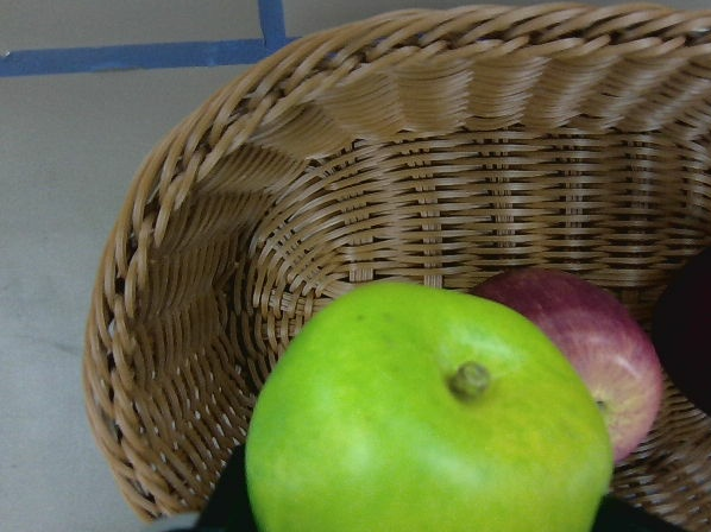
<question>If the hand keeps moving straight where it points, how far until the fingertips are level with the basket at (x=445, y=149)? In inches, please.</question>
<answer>3.7 in</answer>
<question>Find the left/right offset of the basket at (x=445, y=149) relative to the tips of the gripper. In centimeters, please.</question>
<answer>right 1.5 cm</answer>
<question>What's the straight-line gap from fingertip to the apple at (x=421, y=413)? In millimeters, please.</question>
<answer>65 mm</answer>
